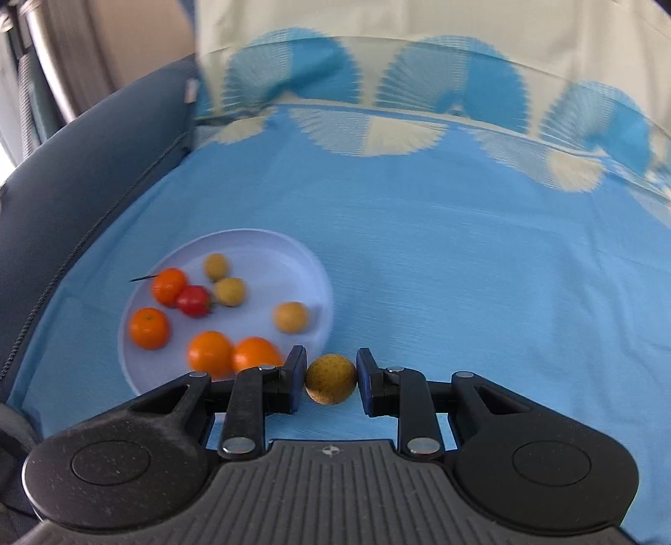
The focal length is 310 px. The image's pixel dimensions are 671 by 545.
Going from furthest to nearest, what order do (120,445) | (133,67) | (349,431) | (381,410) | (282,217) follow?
(133,67) > (282,217) > (349,431) > (381,410) > (120,445)

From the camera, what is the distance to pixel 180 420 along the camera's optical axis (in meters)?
0.063

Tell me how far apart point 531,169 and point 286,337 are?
40.4 centimetres

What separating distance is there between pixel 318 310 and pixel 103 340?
222 millimetres

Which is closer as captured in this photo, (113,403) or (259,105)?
(113,403)

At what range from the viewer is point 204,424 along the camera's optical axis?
0.244ft

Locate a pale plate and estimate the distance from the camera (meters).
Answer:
(260, 239), 0.303 meters

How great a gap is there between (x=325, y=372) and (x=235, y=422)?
2.40 inches

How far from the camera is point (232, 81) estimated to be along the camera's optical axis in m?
0.467

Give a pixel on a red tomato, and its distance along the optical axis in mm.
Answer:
[193,301], 256 mm

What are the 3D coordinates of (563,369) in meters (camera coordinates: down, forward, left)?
(0.074, 0.204, -0.193)

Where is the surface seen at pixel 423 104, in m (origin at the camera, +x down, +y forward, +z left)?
(-0.298, 0.454, -0.153)

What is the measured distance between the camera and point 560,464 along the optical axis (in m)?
0.042

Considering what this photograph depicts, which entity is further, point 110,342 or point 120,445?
point 110,342

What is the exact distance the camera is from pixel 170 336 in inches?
9.87

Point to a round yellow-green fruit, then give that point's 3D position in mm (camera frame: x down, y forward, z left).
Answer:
(331, 379), at (40, 122, 1)

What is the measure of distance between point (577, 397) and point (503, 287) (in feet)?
0.411

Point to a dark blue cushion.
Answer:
[84, 176]

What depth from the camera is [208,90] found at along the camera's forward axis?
0.480 m

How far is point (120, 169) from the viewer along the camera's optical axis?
0.364 m

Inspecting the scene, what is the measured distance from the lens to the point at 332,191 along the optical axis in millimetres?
371
